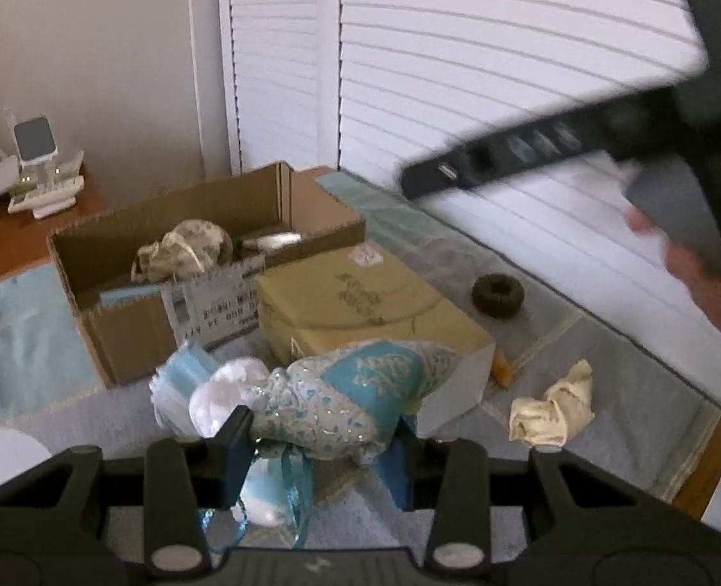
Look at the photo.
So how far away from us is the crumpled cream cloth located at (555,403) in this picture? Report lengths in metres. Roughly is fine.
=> I'd say 0.27 m.
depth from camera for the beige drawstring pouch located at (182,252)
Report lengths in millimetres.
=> It's roughly 369 mm from the lens.
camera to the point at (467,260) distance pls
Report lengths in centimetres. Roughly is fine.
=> Looks like 42 cm.
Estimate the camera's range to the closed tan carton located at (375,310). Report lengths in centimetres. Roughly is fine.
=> 28 cm, roughly.
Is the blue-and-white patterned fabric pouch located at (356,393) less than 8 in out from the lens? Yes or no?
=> yes
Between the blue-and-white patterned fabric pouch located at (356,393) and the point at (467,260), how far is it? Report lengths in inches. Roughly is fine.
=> approx 13 in
